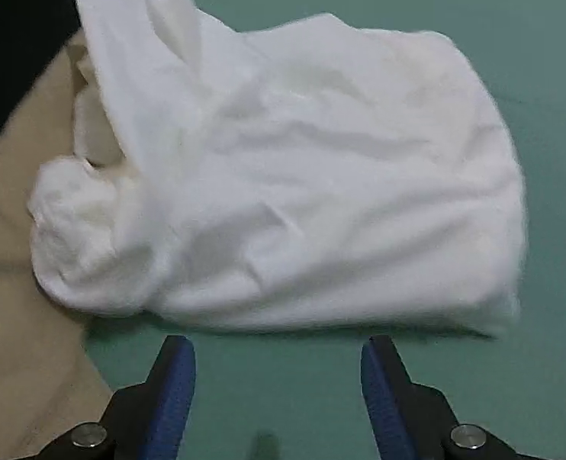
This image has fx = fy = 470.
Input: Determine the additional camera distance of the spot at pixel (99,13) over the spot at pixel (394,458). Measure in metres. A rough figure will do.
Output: 0.11 m.
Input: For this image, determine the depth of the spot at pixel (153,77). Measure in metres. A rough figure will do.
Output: 0.19 m.
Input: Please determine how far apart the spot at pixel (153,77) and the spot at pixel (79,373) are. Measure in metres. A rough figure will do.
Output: 0.13 m.
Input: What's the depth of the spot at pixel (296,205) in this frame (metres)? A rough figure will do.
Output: 0.20 m.
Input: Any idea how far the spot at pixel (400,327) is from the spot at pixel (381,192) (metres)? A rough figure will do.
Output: 0.07 m.
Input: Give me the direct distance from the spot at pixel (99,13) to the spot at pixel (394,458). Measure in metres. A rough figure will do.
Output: 0.21 m.
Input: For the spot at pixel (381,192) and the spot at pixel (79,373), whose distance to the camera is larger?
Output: The spot at pixel (381,192).
